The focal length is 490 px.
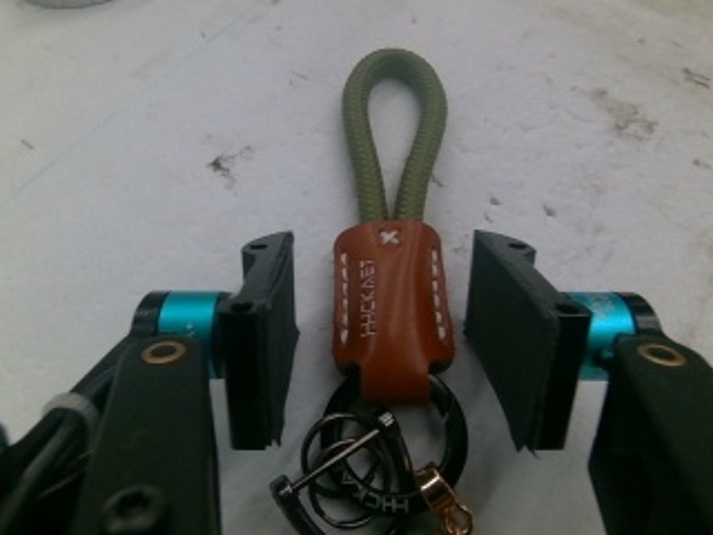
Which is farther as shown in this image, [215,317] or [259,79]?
[259,79]

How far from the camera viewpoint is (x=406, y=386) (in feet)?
0.304

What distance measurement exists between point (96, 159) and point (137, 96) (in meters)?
0.026

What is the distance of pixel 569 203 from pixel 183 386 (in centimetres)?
10.8

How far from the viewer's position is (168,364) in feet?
0.210

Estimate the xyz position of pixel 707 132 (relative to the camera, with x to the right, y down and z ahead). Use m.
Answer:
(0.101, -0.039, 0.142)

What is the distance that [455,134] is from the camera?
14.0 centimetres

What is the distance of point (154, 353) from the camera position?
0.066 m

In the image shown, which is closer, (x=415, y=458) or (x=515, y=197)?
(x=415, y=458)

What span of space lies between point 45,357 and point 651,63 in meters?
0.192

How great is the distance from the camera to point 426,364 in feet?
0.308

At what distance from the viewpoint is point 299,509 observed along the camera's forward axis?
85 mm

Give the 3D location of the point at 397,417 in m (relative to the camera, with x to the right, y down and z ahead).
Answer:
(0.008, 0.031, 0.100)

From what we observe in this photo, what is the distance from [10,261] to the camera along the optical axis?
0.117 metres

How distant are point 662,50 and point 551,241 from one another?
3.58 inches

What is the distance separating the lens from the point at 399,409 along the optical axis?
101 millimetres

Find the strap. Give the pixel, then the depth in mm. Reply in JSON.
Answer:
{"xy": [393, 295], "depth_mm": 99}

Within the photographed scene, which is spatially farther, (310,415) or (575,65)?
(575,65)
